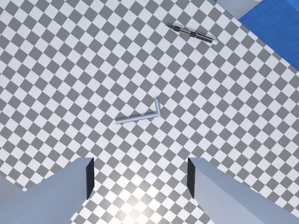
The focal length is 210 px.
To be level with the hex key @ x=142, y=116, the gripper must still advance 26.1 cm.
